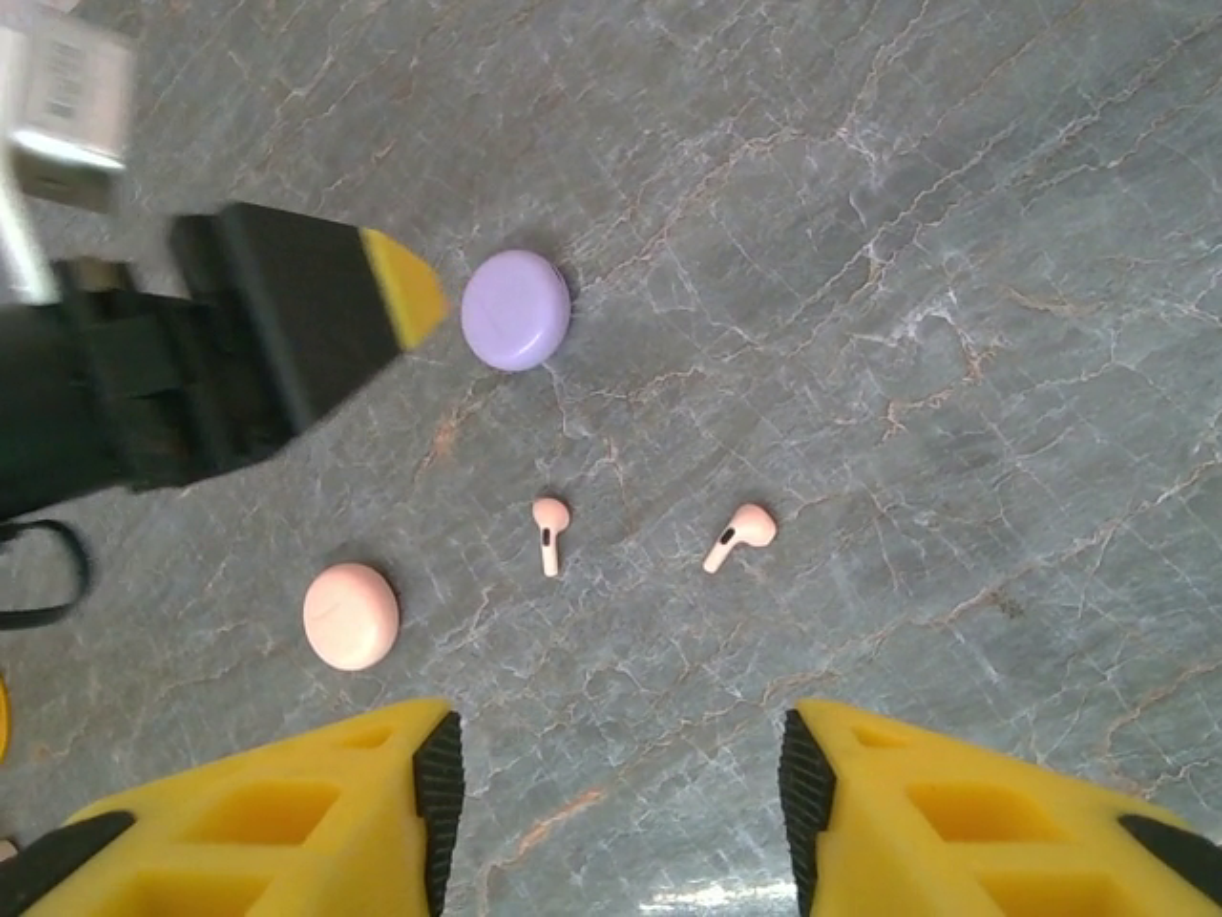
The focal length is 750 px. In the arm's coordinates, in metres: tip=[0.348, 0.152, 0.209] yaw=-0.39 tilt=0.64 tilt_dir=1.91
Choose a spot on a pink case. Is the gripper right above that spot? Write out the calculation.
Pink case: at (352, 616)
Where the gripper would land: (860, 556)
Error right in the image ~ -0.218 m
Error up in the image ~ -0.037 m
Image right, in the arm's axes = (cos(yaw), sin(yaw)) = (cos(-0.39), sin(-0.39)) = (0.925, -0.380)
Image up, in the arm's axes = (-sin(yaw), cos(yaw)) = (0.380, 0.925)
Move = error right * image right + error up * image up = -0.218 * (0.925, -0.380) + (-0.037) * (0.380, 0.925) = (-0.216, 0.049) m
Target = tip + move = (0.348, 0.152) + (-0.216, 0.049) = (0.132, 0.201) m
Distance to move = sqrt((-0.216)**2 + 0.049**2) = 0.221 m
Lined up (within 0.02 m)? 0.221 >= 0.02, so no
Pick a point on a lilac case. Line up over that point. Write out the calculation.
Lilac case: at (514, 308)
Where the gripper would land: (860, 556)
Error right in the image ~ -0.131 m
Error up in the image ~ 0.095 m
Image right, in the arm's axes = (cos(yaw), sin(yaw)) = (cos(-0.39), sin(-0.39)) = (0.925, -0.380)
Image up, in the arm's axes = (-sin(yaw), cos(yaw)) = (0.380, 0.925)
Move = error right * image right + error up * image up = -0.131 * (0.925, -0.380) + 0.095 * (0.380, 0.925) = (-0.085, 0.138) m
Target = tip + move = (0.348, 0.152) + (-0.085, 0.138) = (0.263, 0.290) m
Distance to move = sqrt((-0.085)**2 + 0.138**2) = 0.162 m
Lined up before moving (within 0.02 m)? 0.162 >= 0.02, so no
